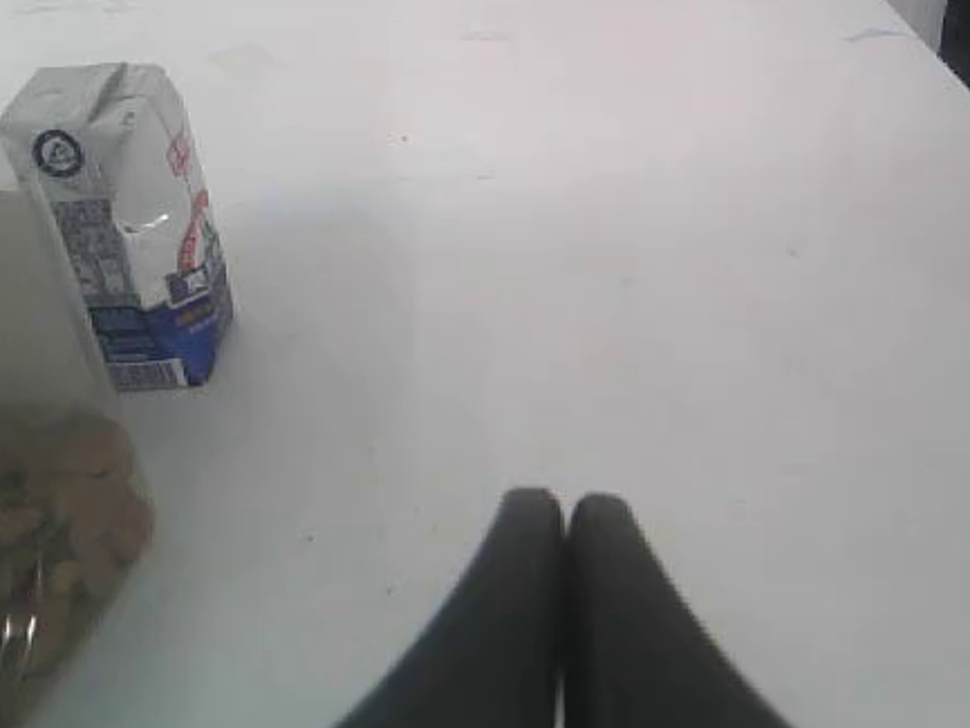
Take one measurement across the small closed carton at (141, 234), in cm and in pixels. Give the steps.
True size ≈ 11.2 cm
Edges: (68, 67), (205, 381)
Size in the image = √((205 − 68)² + (381 − 67)²) = 343 px
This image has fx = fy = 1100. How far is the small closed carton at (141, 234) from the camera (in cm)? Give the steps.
Distance = focal length × true size / size in the image = 1100 × 11.2 / 343 = 35.9 cm
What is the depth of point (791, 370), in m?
0.37
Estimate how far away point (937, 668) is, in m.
0.28
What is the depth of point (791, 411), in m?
0.35
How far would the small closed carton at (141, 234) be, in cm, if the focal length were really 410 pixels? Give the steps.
Distance = focal length × true size / size in the image = 410 × 11.2 / 343 = 13.4 cm
